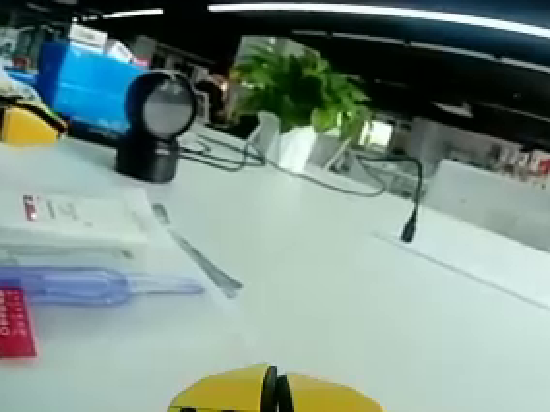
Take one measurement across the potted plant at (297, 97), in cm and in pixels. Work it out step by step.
Real size: about 25.0 cm
Edges: (264, 50), (322, 132)
Size in pixels = sqrt((322 - 264)^2 + (132 - 50)^2) = 100 px
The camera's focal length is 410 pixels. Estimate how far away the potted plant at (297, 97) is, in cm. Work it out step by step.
Distance from the camera = focal length * real size / size in pixels = 410 * 25.0 / 100 = 102.5 cm
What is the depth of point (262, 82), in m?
0.969
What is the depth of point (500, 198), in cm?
108.2
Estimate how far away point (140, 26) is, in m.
5.490
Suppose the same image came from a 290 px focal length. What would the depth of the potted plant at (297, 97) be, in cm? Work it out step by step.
Distance from the camera = focal length * real size / size in pixels = 290 * 25.0 / 100 = 72.5 cm
